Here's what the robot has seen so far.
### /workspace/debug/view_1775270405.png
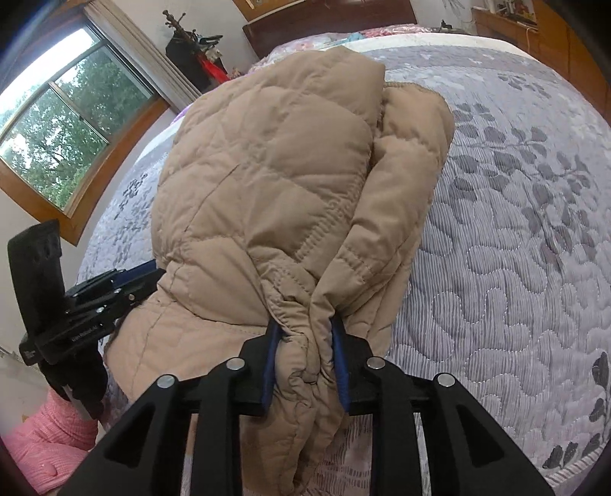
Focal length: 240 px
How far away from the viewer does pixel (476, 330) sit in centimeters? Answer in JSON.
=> {"value_cm": 10.6}
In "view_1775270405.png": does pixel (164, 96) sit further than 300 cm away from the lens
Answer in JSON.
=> {"value": false}
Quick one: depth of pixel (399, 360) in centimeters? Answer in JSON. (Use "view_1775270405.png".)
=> {"value_cm": 12.5}
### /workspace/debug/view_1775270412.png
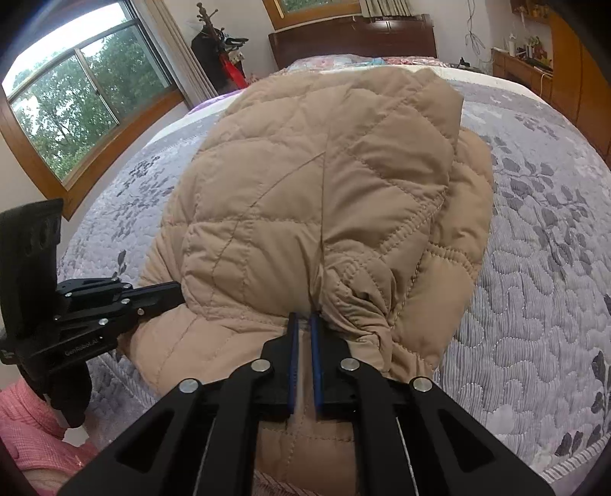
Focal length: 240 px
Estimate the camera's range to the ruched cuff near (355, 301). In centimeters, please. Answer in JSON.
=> {"value_cm": 10.5}
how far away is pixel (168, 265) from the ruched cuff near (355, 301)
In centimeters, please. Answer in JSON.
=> {"value_cm": 15.2}
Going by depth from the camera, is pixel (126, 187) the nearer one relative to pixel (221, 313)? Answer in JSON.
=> {"value": false}
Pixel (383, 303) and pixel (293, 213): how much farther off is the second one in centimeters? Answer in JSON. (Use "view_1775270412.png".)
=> {"value_cm": 2.7}
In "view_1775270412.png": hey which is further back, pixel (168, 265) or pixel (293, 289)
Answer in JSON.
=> {"value": "pixel (168, 265)"}
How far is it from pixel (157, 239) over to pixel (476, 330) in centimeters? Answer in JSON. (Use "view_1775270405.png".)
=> {"value_cm": 24.1}
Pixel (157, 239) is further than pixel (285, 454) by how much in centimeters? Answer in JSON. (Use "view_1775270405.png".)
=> {"value_cm": 8.4}
